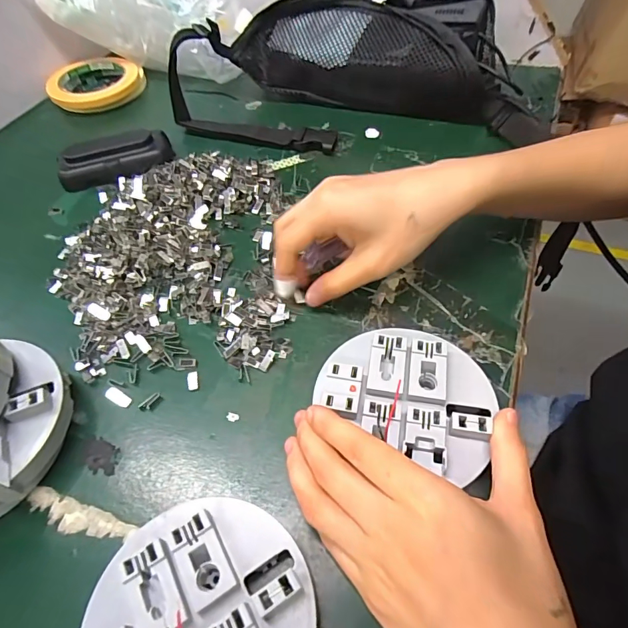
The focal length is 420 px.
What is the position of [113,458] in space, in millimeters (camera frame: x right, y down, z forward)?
(-119, 85, 248)

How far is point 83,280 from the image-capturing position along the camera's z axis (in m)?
0.32

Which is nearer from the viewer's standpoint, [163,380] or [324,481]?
[324,481]

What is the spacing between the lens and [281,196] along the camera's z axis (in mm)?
374

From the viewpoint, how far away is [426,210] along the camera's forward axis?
0.25m

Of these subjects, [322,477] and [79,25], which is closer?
[322,477]

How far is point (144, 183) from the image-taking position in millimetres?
359

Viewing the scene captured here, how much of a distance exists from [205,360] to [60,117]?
409mm

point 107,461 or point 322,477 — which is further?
point 107,461

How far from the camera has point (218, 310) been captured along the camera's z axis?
0.994 feet

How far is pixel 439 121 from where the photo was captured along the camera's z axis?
43.2 centimetres

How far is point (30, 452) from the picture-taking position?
0.747ft

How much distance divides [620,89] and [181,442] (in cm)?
133.8

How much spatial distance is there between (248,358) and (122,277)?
0.13 meters

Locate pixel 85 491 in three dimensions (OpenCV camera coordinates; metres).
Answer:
(-0.129, 0.101, 0.237)

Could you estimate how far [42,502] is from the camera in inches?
9.21

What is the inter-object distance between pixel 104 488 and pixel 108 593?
2.45 inches

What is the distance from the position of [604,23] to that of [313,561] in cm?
142.1

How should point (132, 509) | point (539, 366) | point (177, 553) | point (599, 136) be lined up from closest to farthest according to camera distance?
point (177, 553), point (132, 509), point (599, 136), point (539, 366)

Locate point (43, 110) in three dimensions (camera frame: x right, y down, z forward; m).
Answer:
(-0.324, -0.244, 0.502)

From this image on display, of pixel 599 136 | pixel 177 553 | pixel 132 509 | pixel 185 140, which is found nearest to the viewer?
pixel 177 553

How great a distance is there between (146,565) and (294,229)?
0.20 meters

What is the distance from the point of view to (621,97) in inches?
42.16
